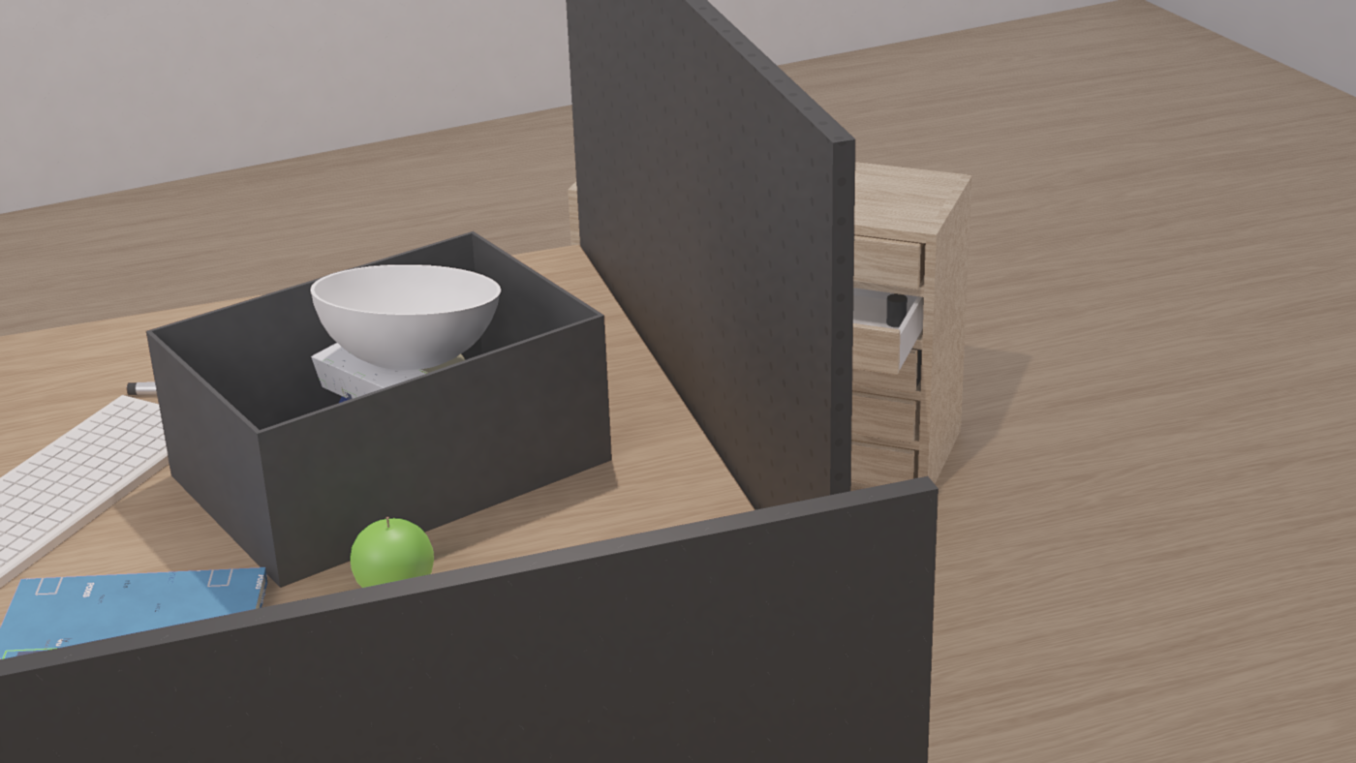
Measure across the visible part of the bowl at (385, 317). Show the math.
Real span ≈ 16.7 cm
Edge pixels: (320, 317), (491, 317)
Apparent span = 491 - 320 = 171 px
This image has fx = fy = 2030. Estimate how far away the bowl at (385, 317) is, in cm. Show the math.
Distance = focal length * real span / apparent span = 2030 * 16.7 / 171 = 198.3 cm
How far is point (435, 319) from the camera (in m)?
1.967
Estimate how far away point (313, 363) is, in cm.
216.6
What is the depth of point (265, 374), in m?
2.136
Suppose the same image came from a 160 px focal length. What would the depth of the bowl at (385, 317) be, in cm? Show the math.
Distance = focal length * real span / apparent span = 160 * 16.7 / 171 = 15.6 cm
